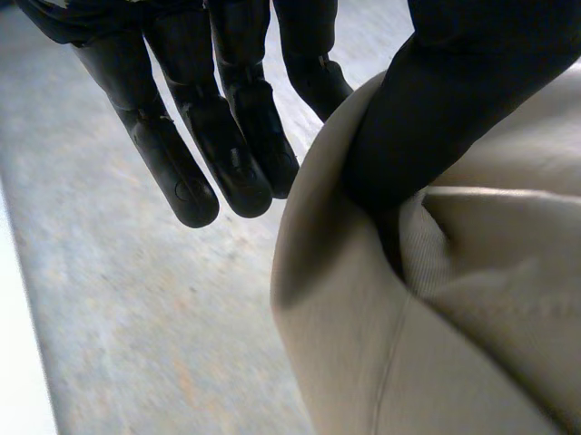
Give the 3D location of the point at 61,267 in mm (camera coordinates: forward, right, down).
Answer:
(743, -484, 100)

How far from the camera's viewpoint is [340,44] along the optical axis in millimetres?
1037

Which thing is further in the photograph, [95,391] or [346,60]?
[346,60]

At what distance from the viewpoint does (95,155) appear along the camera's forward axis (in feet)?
2.83

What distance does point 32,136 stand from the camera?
0.90 metres

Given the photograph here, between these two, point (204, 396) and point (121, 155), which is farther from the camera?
point (121, 155)

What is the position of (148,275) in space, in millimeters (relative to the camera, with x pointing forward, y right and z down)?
(735, -295, 113)

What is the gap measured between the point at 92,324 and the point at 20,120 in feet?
2.02

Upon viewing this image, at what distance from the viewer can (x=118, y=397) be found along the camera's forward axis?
633 mm

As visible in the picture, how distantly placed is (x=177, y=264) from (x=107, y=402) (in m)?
0.28

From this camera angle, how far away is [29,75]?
100.4 cm

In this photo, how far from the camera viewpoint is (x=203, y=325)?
0.69 meters

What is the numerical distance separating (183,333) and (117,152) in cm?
47.4

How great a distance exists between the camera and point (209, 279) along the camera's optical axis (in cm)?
73.0

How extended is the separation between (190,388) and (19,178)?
2.128 ft

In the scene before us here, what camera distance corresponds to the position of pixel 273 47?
3.452 feet

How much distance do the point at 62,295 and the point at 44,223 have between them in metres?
0.18

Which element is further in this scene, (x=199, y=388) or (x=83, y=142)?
(x=83, y=142)

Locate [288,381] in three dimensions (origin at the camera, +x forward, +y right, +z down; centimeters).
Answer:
(64.7, -0.6, 29.3)

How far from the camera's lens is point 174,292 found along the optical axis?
2.360 ft

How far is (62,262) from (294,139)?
0.59 meters
